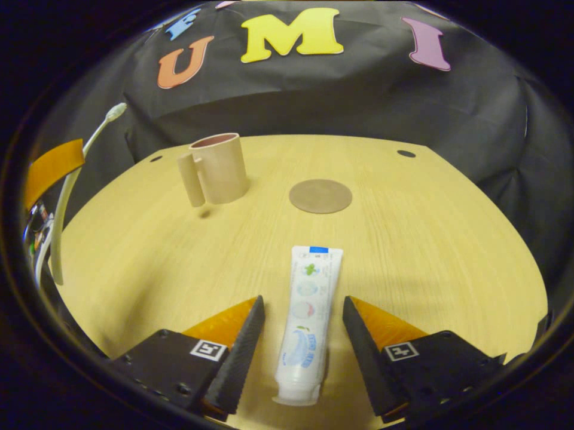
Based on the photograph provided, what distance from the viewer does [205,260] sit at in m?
0.206

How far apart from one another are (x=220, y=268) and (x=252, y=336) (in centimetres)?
10.7

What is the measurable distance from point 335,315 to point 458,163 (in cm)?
76.7

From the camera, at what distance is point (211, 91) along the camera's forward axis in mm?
563

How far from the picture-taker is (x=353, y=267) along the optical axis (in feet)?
0.603

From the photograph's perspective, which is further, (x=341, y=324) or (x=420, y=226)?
(x=420, y=226)

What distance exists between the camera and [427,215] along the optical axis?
235 mm

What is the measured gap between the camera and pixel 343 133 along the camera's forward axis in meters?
0.605

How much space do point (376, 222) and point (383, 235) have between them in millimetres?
26

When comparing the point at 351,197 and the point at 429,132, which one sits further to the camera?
the point at 429,132

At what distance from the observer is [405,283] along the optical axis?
6.18 inches

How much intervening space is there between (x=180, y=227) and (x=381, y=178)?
363 mm

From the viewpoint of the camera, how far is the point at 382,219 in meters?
0.238

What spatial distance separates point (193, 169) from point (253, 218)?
115mm

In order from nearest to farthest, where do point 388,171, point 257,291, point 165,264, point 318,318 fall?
point 318,318, point 257,291, point 165,264, point 388,171

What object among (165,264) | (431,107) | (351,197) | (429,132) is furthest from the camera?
(429,132)

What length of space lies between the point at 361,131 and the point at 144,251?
71.1 centimetres

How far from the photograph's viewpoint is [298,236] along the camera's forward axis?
22.7 cm

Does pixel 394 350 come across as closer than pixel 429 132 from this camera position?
Yes

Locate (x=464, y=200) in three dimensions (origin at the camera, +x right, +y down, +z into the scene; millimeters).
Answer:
(349, -37, 255)

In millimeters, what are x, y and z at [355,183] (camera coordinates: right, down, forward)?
(120, -64, 320)

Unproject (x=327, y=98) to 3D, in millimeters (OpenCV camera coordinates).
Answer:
(123, -449, 522)

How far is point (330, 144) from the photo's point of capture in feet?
1.672
